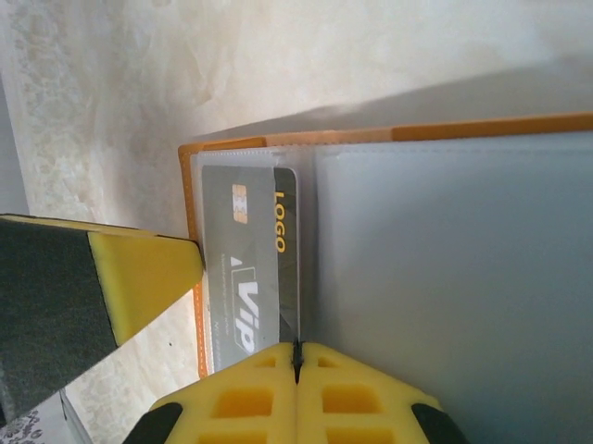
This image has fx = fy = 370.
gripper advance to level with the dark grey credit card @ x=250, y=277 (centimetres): 3
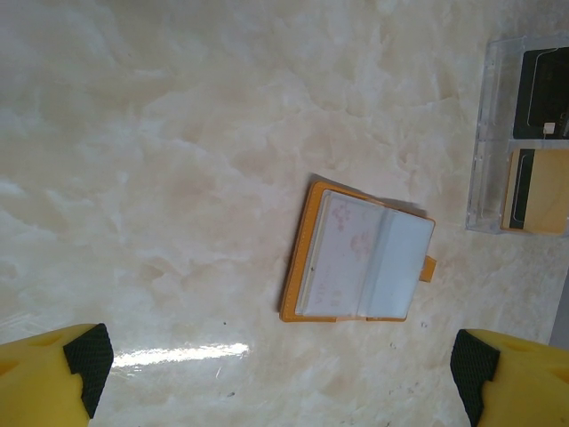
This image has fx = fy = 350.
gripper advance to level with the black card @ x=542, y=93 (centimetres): 30
